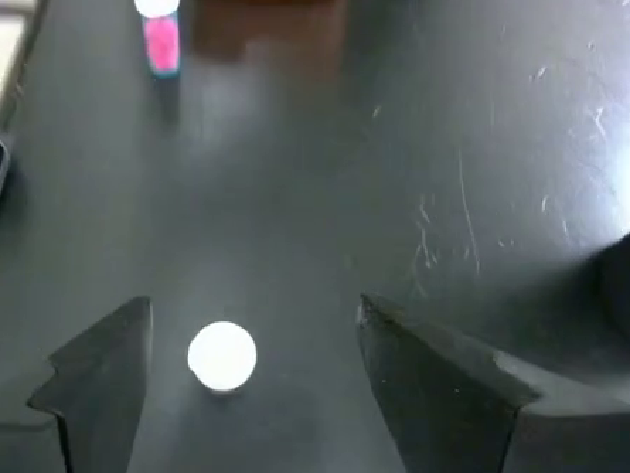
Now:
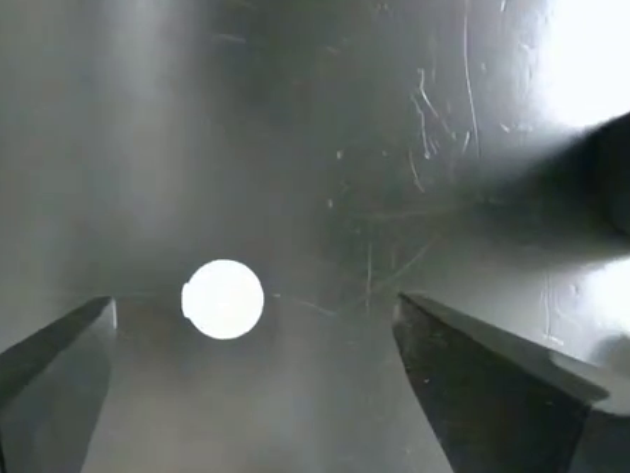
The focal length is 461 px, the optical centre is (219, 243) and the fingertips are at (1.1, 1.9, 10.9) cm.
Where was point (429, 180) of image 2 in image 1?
[429, 283]
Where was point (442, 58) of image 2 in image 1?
[441, 188]
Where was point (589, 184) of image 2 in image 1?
[595, 299]
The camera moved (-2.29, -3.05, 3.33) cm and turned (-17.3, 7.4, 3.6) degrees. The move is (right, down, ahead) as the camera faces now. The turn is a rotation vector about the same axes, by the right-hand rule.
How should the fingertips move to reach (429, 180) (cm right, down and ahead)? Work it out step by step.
In image 1: (429, 283)
Lens distortion: small
Without the rotation = (429, 283) rotated by (17.3, -7.4, -3.6) degrees = (362, 132)
Shift in x = 362 - 429 = -67 px
Pixels from centre = 362 - 219 = 143 px
Depth = (focal length · move right - pixels from centre · move ahead) / shift = (461 · (-2.29) - 143 · 3.33) / (-67) = (-1055.69 - 476.19) / (-67) = -1531.88 / (-67) = 22.9 cm
Right of the camera = (x - centre x) · depth / focal length = (429 - 219) · 22.9 / 461 = 10.4 cm
Down from the camera = (y - centre y) · depth / focal length = (180 - 243) · 22.9 / 461 = -3.1 cm
From the fingertips = (right, down, depth) - fingertips = (10.4, -3.1, 22.9) - (1.1, 1.9, 10.9) = (9.3, -5.0, 12.0) cm
Would the fingertips close on that exact spot? no
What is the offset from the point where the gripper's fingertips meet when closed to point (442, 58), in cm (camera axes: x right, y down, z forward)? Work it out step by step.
In image 1: (441, 188)
Lens distortion: small
Without the rotation = (441, 188) rotated by (17.3, -7.4, -3.6) degrees = (379, 31)
Shift in x = 379 - 442 = -63 px
Pixels from centre = 379 - 219 = 160 px
Depth = (focal length · move right - pixels from centre · move ahead) / shift = (461 · (-2.29) - 160 · 3.33) / (-63) = (-1055.69 - 532.8) / (-63) = -1588.49 / (-63) = 25.2 cm
Right of the camera ≈ 12.4 cm
Down from the camera ≈ -10.2 cm
From the fingertips = (right, down, depth) - fingertips = (12.4, -10.2, 25.2) - (1.1, 1.9, 10.9) = (11.3, -12.1, 14.3) cm
Would the fingertips close on that exact spot? no
